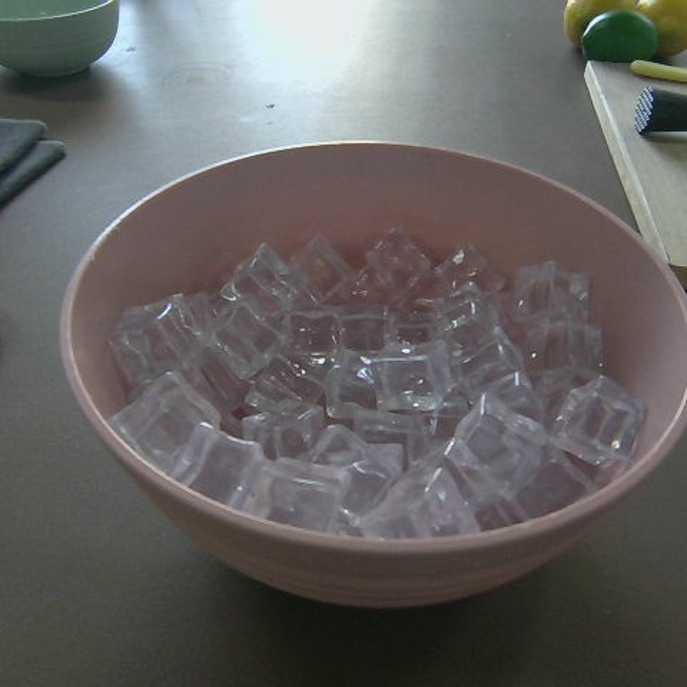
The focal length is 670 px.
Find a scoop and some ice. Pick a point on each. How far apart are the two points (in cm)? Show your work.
Scoop: at (654, 70), depth ≈ 57.9 cm
Ice: at (600, 418), depth ≈ 22.3 cm
Difference in the image plane ≈ 31.6 cm
Depth difference = 57.9 − 22.3 = 35.6 cm
Total distance = √(difference in the image plane² + depth difference²) = √(31.6² + 35.6²) = 47.6 cm
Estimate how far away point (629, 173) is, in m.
0.458
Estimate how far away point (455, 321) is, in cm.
27.8
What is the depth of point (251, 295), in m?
0.276
